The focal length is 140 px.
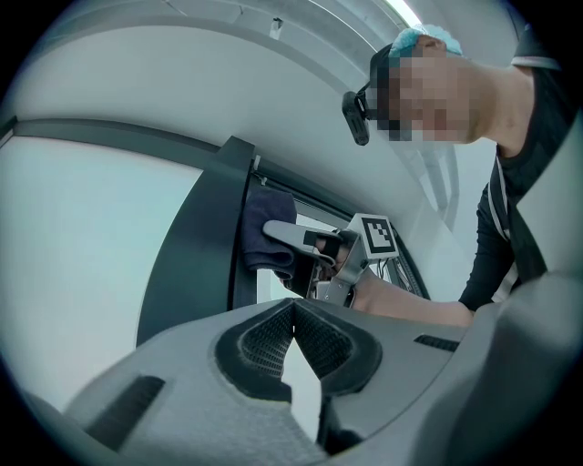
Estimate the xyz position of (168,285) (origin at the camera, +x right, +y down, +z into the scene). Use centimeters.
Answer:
(-12.3, 5.3, 10.3)

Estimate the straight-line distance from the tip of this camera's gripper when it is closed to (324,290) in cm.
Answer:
7.0

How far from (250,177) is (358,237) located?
0.902 ft

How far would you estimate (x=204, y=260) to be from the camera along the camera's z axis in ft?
0.46

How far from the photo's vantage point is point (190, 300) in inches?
4.27

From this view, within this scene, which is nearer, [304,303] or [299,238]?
[304,303]

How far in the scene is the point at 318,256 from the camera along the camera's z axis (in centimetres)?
17.6

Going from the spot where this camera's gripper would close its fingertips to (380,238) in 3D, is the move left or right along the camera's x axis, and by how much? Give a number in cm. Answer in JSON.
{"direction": "right", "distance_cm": 11.3}

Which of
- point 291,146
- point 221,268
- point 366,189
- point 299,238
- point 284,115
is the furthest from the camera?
point 366,189

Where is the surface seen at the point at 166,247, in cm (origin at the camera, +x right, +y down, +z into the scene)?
(-14.0, 1.7, 12.0)

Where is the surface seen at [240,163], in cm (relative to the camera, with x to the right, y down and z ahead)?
(-11.7, -15.2, 27.6)

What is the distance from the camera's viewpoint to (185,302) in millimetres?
104

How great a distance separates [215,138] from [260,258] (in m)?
0.40

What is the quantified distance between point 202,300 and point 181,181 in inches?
14.10

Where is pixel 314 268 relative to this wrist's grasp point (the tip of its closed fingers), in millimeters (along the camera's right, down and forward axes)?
(24, 1, 84)

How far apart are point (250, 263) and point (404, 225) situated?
0.94 m

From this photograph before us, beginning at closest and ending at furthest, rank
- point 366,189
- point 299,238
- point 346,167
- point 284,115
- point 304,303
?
point 304,303, point 299,238, point 284,115, point 346,167, point 366,189

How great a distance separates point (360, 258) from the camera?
0.529ft

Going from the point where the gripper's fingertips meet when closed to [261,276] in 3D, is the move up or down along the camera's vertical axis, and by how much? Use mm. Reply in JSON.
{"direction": "down", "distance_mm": 56}

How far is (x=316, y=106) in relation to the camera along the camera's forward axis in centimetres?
30.2

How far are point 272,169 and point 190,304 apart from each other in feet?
1.08

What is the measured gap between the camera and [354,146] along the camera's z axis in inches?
16.03

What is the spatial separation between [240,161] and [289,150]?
19.5cm

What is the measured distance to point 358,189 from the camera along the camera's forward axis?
1.840ft

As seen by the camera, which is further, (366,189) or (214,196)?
(366,189)

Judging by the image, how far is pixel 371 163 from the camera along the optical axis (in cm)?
45.9

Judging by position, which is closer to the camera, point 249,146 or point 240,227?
point 240,227
